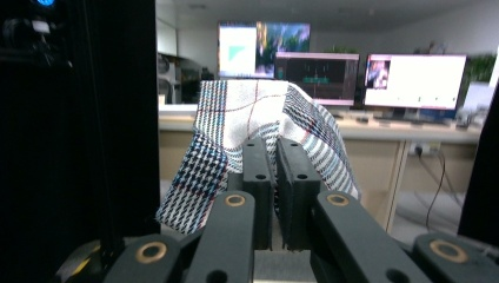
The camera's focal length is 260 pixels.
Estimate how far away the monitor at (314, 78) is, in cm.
191.3
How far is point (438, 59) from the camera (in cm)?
169.0
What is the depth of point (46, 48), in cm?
87.6
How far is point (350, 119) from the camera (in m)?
1.705
